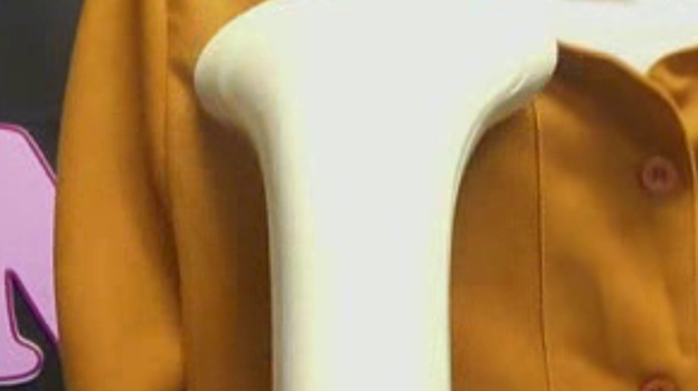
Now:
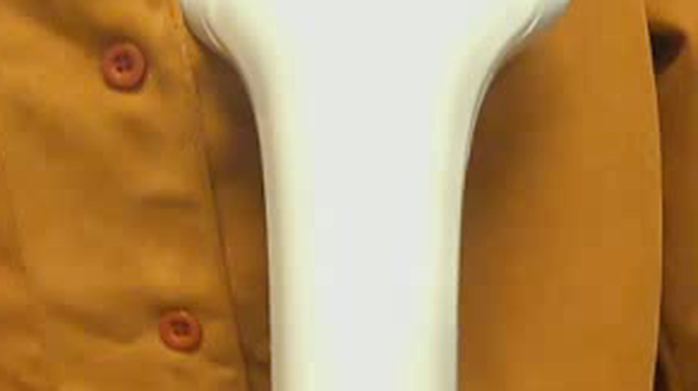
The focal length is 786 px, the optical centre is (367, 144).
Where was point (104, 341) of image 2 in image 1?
out of view
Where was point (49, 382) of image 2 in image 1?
out of view
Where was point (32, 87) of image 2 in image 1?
out of view
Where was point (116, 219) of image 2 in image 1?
out of view
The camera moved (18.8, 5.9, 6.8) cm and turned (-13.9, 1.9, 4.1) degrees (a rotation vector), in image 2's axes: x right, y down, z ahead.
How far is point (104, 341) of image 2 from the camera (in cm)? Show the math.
In image 1: out of view, so can't triangulate
Estimated depth ≈ 23.7 cm
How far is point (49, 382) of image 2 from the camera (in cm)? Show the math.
In image 1: out of view, so can't triangulate
Estimated depth ≈ 23.6 cm
